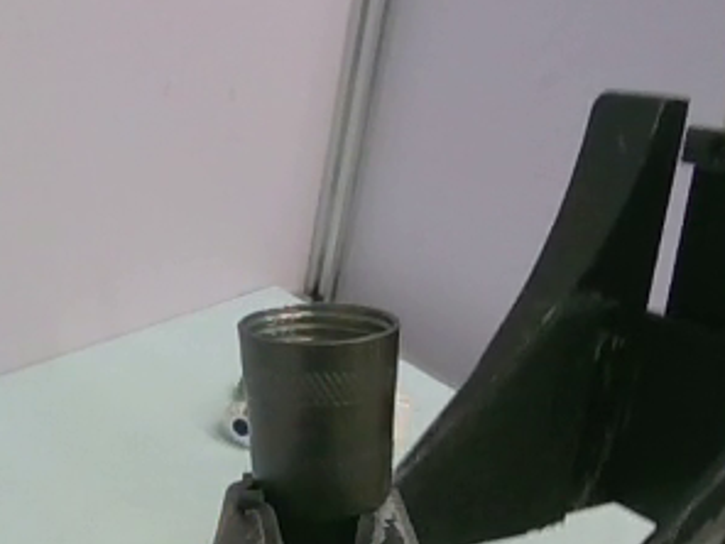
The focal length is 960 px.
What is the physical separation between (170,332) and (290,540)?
77.5cm

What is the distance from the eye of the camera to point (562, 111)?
0.85 metres

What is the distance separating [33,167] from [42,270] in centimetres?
8.9

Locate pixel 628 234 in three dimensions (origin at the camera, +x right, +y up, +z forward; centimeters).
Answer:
(6.1, 0.8, 22.3)

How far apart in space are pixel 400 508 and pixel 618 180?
11.3 cm

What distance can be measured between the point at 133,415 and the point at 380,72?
420mm

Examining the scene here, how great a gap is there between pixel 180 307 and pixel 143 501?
0.897 feet

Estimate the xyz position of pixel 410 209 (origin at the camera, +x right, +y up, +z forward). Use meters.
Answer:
(0.047, 0.060, 0.978)

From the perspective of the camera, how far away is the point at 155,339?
872 millimetres

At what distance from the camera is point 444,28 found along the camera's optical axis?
909mm

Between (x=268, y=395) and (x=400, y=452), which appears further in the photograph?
(x=400, y=452)

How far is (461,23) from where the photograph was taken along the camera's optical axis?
35.32 inches

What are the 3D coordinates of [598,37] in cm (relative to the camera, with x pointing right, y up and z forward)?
(19.4, 19.0, 81.9)

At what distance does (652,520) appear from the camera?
0.754 ft

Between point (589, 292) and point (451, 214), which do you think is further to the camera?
point (451, 214)

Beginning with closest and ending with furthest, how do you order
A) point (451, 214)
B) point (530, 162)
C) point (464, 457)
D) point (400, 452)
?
point (464, 457)
point (400, 452)
point (530, 162)
point (451, 214)

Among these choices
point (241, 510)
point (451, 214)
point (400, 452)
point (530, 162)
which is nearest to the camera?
point (241, 510)

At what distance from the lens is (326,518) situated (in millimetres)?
134

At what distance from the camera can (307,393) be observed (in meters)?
0.13

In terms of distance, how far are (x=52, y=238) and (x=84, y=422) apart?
0.489 ft

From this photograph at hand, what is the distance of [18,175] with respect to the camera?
720 millimetres

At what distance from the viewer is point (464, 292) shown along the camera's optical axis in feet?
3.14

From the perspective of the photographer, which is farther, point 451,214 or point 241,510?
point 451,214
